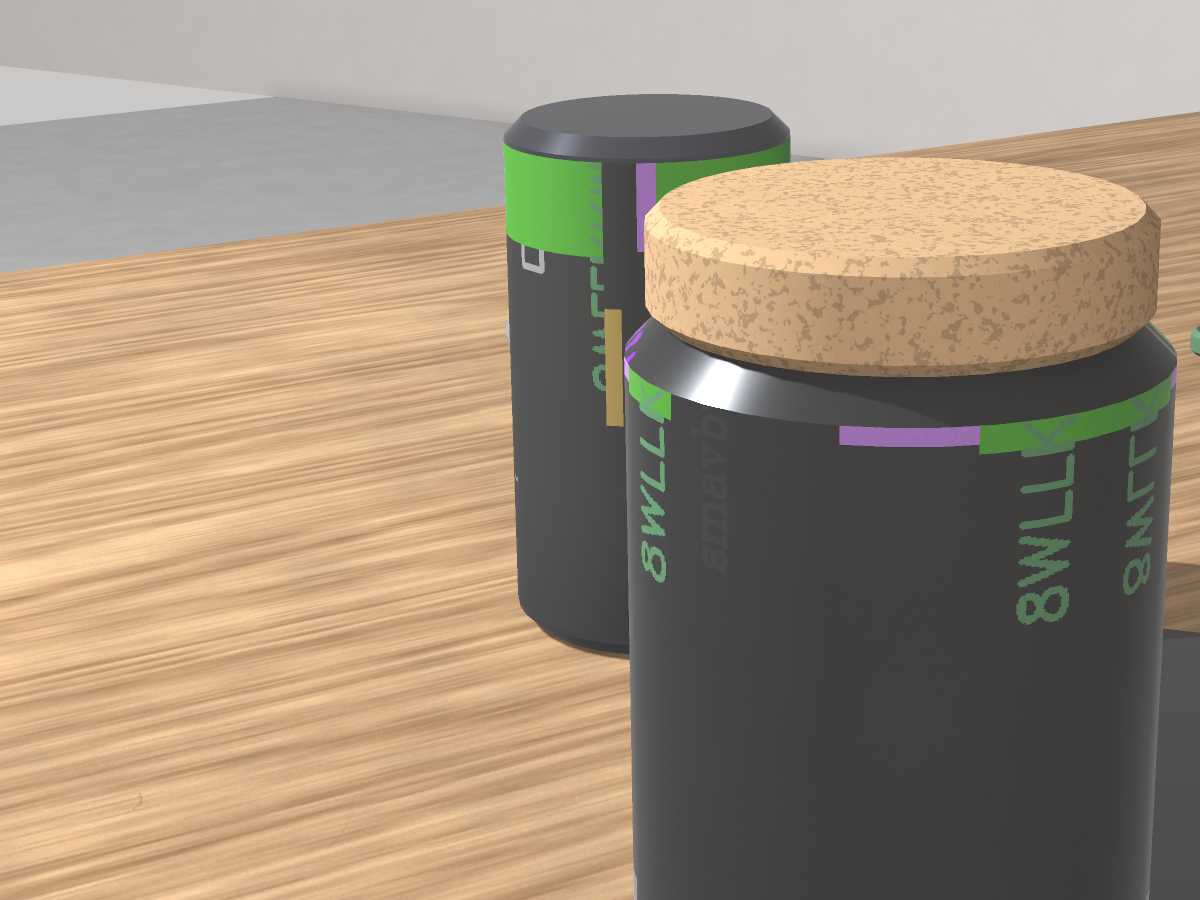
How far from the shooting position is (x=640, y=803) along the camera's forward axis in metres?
0.341

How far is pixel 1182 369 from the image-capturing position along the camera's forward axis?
79.2cm

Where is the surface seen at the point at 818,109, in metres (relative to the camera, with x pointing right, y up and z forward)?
(0.389, 0.607, 4.345)

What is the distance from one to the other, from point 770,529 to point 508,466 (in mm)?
407

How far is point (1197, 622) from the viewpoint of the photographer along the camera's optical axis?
58.2cm

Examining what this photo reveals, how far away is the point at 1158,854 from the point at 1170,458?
0.151 metres

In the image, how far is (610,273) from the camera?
540 millimetres

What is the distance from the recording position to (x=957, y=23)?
4.135 metres

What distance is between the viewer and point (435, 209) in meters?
4.008

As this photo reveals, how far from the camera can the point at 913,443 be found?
0.971ft

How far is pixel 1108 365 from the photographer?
1.007 ft

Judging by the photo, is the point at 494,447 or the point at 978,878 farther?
the point at 494,447

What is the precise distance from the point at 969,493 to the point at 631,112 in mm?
281

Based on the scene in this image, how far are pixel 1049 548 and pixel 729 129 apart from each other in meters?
0.252

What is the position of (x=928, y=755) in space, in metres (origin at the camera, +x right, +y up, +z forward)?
(0.042, -0.039, 0.308)

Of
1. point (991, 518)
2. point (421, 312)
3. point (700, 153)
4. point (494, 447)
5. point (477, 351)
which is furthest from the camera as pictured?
point (421, 312)

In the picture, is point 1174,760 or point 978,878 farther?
point 1174,760
